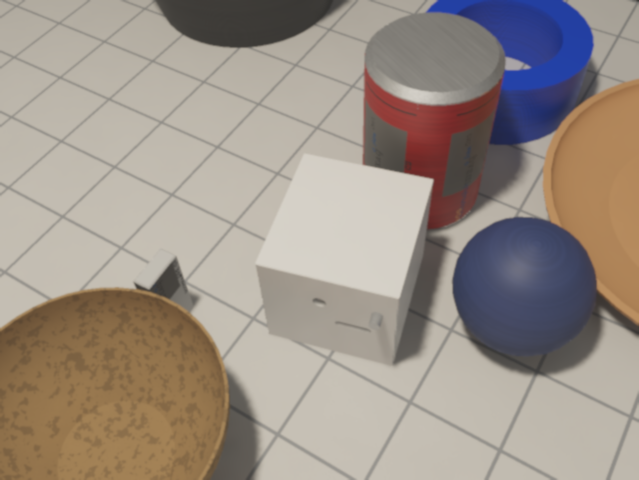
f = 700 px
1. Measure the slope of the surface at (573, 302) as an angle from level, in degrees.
52
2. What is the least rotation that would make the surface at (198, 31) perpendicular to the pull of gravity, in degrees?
75
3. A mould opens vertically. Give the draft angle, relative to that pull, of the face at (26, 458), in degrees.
45
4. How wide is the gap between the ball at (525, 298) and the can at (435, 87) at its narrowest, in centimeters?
3.5
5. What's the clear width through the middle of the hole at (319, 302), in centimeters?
0.7
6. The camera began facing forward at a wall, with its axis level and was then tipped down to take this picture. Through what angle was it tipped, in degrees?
53
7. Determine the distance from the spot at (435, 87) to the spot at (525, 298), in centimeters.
11.2
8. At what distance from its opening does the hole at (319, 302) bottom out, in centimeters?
0.3
